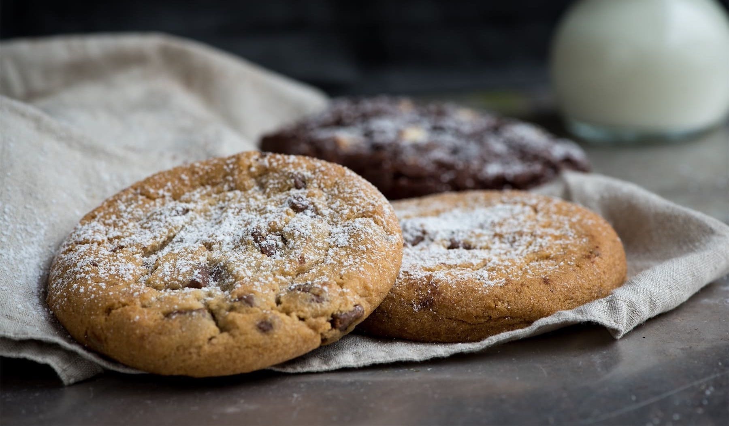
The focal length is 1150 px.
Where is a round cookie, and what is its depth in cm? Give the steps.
Location: (228, 265)
Opposite edges: (47, 297), (397, 233)
Span in pixels = √((397 − 47)² + (297 − 233)²) = 356 px
True span ≈ 8.8 cm
Distance = focal length × true span / span in pixels = 1150 × 8.8 / 356 = 28.4 cm
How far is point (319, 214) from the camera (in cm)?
29.9
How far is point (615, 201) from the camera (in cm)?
36.6
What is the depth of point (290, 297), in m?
0.273
